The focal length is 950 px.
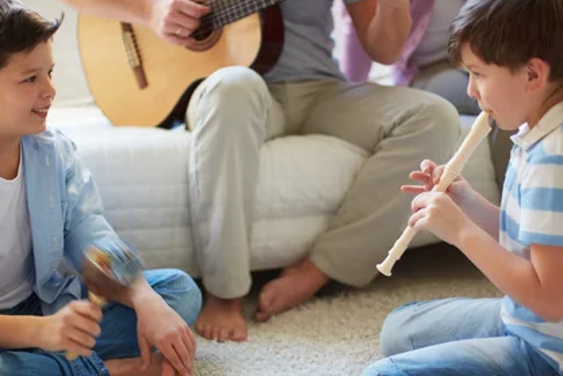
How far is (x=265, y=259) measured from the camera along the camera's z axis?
174cm

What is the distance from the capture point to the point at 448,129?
1.73 meters

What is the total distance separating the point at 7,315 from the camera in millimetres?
1316

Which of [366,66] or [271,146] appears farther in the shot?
[366,66]

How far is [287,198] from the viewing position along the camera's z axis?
1.72 meters

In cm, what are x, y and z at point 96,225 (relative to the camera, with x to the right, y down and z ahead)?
(-29, 6, 149)

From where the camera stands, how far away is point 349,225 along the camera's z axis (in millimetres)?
1725

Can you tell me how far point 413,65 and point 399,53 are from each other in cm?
22

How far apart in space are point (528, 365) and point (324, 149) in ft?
2.11

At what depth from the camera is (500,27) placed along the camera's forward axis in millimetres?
1162

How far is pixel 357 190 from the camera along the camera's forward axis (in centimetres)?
173

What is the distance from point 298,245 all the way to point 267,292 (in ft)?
0.36

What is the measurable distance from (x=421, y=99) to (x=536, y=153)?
586 millimetres

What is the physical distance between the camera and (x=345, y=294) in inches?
70.9

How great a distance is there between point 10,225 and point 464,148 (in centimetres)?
67

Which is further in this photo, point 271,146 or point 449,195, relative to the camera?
point 271,146

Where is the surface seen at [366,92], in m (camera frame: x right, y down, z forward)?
(0.16, -0.18, 1.83)

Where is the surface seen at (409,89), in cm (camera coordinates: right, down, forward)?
(24, -19, 181)

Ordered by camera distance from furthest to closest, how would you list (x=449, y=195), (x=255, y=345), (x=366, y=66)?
(x=366, y=66), (x=255, y=345), (x=449, y=195)

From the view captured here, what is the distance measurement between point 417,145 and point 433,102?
0.30 ft

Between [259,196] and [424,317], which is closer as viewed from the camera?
[424,317]

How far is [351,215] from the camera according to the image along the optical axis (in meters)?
1.73

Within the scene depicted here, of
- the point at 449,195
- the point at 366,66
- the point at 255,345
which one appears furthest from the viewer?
the point at 366,66
